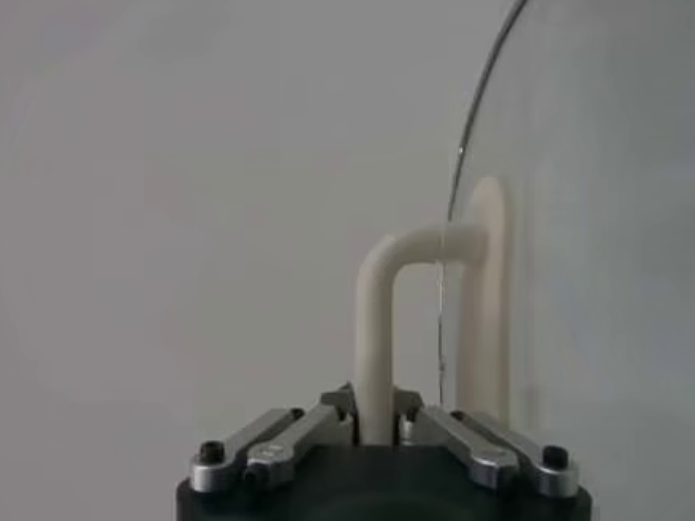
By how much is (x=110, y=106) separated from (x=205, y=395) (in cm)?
32.5

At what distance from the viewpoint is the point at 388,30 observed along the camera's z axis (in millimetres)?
552

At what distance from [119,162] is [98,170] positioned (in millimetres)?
24

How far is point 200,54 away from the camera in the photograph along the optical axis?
0.548m

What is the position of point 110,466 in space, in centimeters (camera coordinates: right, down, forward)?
(-26.5, 23.0, 57.6)

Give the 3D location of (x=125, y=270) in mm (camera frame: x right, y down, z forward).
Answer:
(-239, 10, 562)

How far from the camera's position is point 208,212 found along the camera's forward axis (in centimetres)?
56.0

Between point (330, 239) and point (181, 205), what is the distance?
16.4 centimetres

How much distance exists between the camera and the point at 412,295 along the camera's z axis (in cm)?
57.3

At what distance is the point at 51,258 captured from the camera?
0.559 metres

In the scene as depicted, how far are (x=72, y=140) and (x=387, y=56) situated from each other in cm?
34.5

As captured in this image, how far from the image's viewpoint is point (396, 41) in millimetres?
552

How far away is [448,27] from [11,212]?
0.506m

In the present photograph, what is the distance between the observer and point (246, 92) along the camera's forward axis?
0.552 meters

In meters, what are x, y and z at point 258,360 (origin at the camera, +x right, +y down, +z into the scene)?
(-0.097, 0.110, 0.572)

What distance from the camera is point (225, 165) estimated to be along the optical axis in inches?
21.93

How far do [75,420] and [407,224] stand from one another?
426 mm

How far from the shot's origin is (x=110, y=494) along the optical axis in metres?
0.578
